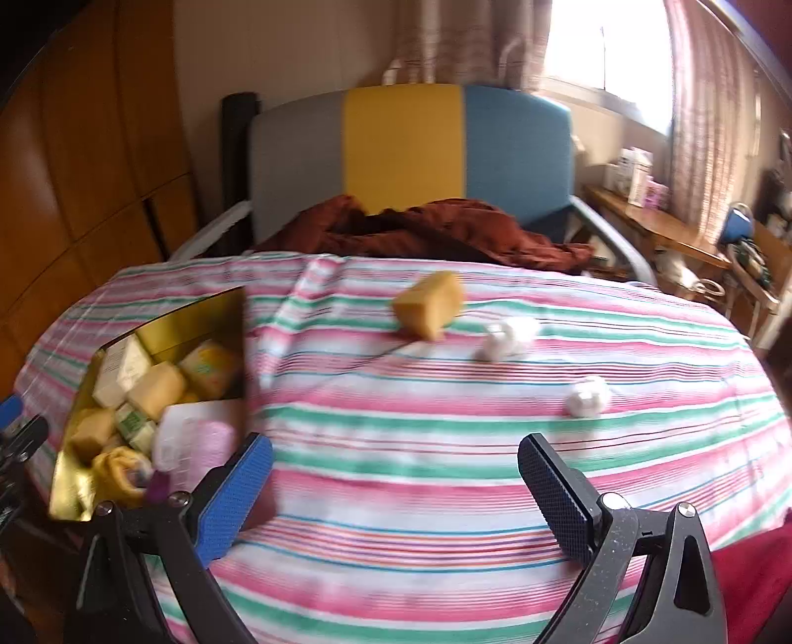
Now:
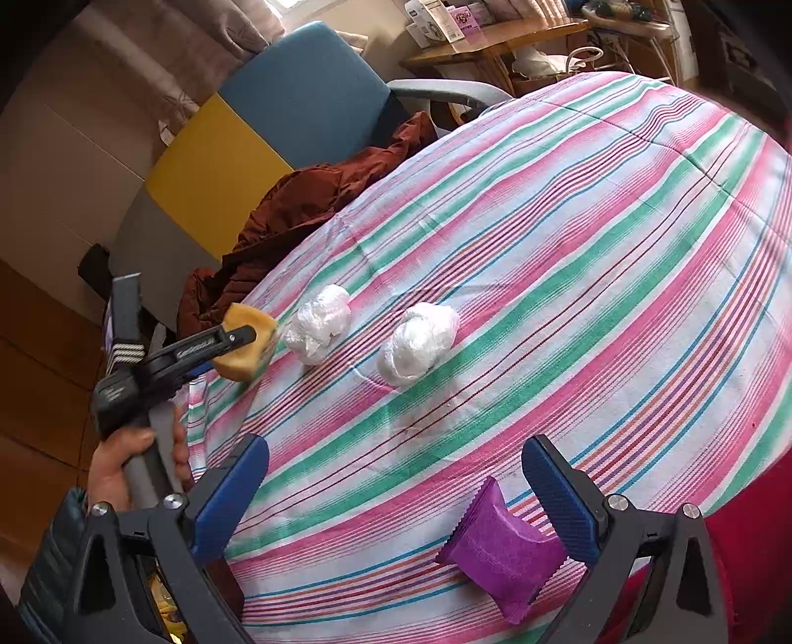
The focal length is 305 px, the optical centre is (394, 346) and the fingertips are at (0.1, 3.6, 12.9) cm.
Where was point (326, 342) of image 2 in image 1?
[512, 353]
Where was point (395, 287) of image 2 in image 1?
[565, 354]
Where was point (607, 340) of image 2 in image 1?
[667, 459]
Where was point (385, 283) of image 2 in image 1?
[559, 347]
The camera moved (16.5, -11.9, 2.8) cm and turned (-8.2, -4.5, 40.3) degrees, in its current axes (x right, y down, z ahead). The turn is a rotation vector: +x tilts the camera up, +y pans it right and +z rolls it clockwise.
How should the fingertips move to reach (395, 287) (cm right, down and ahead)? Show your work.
In image 1: (565, 354)
Lens distortion: too large to triangulate
Depth ≈ 26.0 cm
Right of the camera = (x - centre x) * depth / focal length = (395 - 394) * 26.0 / 305 = 0.1 cm
Down from the camera = (y - centre y) * depth / focal length = (287 - 346) * 26.0 / 305 = -5.0 cm
Offset = (right, down, depth) - fingertips = (0.1, -5.0, 26.0) - (0.1, 3.6, 12.9) = (0.0, -8.6, 13.1) cm
Would closing now pinch that exact spot? no
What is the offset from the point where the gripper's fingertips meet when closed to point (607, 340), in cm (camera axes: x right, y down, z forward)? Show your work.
In image 1: (667, 459)
Lens distortion: too large to triangulate
Depth ≈ 14.8 cm
Right of the camera ≈ 12.6 cm
Down from the camera ≈ -0.4 cm
Offset = (right, down, depth) - fingertips = (12.6, -0.4, 14.8) - (0.1, 3.6, 12.9) = (12.5, -4.0, 1.9) cm
Would closing now pinch that exact spot? no
